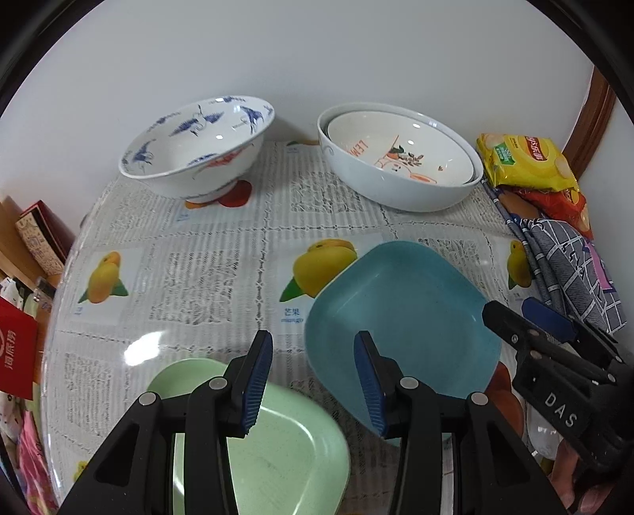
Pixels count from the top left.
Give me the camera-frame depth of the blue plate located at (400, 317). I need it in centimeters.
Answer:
It's 18.4 cm away.
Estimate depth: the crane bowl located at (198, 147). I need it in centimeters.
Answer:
Roughly 26.8 cm from the viewpoint.
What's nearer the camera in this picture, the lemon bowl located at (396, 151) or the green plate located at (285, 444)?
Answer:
Should be the green plate.
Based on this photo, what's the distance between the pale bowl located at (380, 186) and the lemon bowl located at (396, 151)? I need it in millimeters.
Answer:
Around 143 mm, point to point.
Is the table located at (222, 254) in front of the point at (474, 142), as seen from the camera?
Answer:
Yep.
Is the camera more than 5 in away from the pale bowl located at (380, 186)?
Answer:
Yep.
